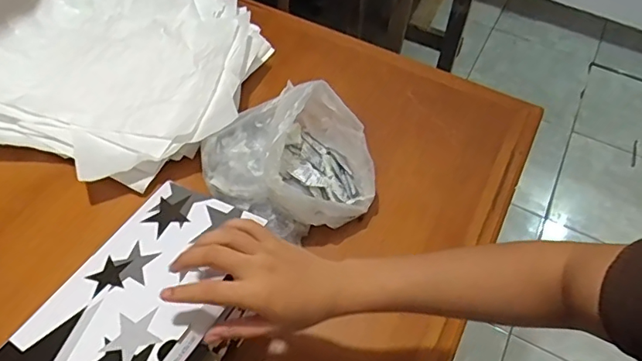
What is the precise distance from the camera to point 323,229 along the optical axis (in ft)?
2.063

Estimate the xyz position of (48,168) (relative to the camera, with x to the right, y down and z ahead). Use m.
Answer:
(-0.350, -0.015, 0.660)

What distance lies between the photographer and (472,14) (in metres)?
2.039

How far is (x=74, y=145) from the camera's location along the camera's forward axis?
2.154 ft

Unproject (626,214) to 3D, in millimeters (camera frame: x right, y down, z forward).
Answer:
(891, 101, 1500)

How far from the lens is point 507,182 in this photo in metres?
0.685

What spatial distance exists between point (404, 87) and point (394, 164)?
0.503 feet

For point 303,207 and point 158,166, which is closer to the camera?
point 303,207

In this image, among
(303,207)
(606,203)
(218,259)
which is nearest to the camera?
(218,259)

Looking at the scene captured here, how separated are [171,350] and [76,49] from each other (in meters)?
0.529

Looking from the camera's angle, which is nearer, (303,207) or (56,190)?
(303,207)

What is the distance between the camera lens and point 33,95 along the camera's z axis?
2.277ft

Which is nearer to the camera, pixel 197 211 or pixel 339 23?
pixel 197 211

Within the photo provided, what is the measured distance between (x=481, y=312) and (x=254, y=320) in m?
0.186

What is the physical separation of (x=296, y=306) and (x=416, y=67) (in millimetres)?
509

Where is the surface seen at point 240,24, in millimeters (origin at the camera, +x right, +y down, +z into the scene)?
(-117, -228, 750)

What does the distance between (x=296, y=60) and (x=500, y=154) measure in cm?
33.9

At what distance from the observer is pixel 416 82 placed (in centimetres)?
78.7

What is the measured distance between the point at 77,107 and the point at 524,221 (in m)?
1.246

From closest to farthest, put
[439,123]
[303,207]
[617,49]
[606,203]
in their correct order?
[303,207]
[439,123]
[606,203]
[617,49]

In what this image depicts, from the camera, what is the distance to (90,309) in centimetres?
45.7

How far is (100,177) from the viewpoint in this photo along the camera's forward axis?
63.7cm

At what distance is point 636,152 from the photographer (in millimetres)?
1611
